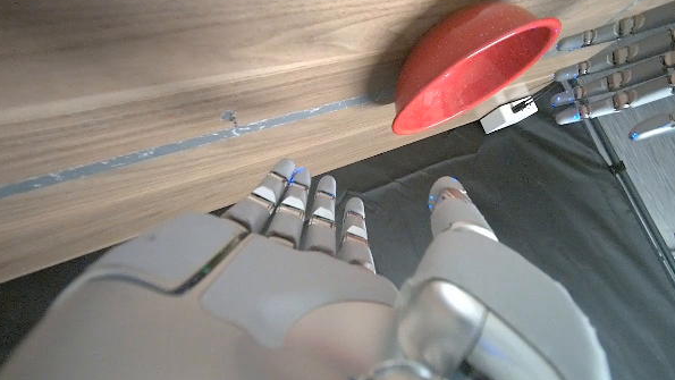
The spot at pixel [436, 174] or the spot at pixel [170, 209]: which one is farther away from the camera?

The spot at pixel [436, 174]

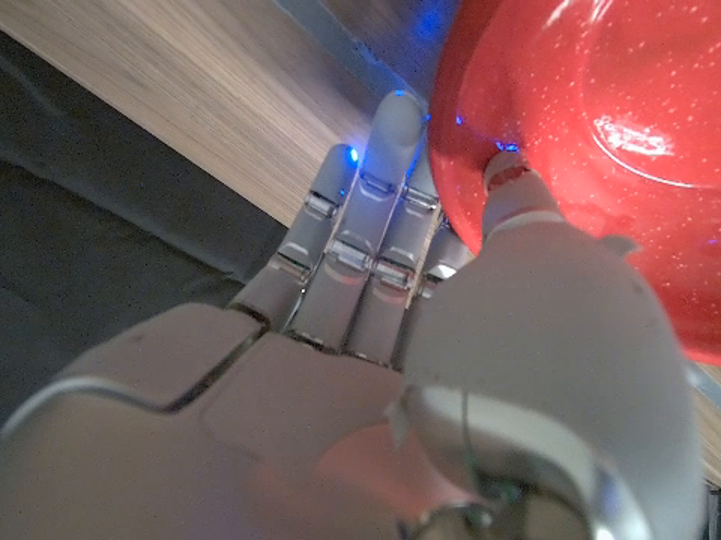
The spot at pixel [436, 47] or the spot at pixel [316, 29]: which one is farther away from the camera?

The spot at pixel [316, 29]

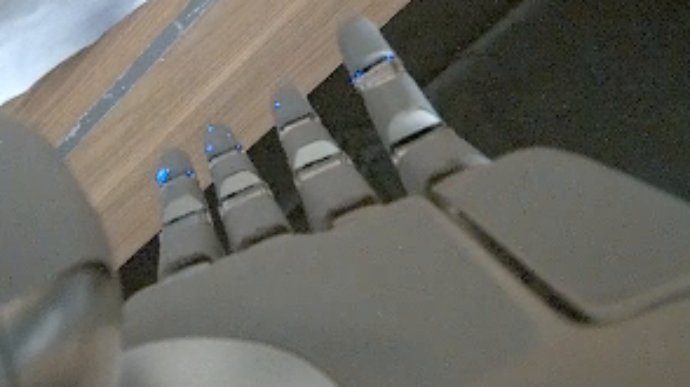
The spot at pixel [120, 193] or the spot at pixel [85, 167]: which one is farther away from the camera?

The spot at pixel [120, 193]

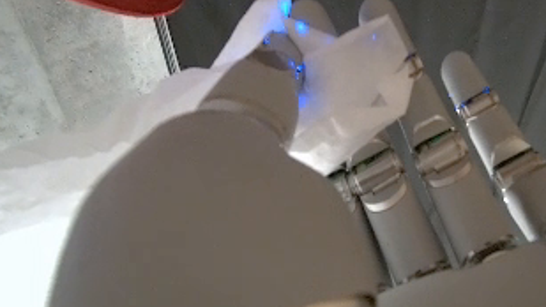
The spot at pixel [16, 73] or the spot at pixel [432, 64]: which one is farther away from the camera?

The spot at pixel [16, 73]

